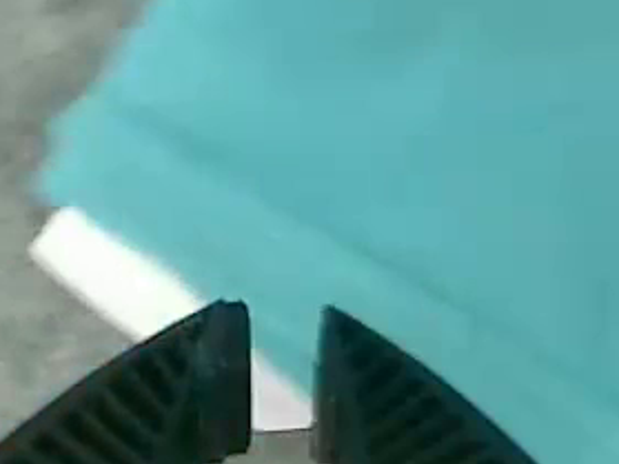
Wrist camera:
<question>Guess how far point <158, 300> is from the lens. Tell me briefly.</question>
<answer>7.9 in or so.</answer>
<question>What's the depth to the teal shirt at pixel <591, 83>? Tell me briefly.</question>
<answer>Looks like 7.2 in.</answer>
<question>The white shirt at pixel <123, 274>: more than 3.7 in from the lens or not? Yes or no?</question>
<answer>yes</answer>
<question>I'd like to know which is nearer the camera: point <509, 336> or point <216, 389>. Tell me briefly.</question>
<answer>Closer: point <216, 389></answer>
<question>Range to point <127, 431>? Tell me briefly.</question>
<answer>Somewhere near 4.3 in.</answer>
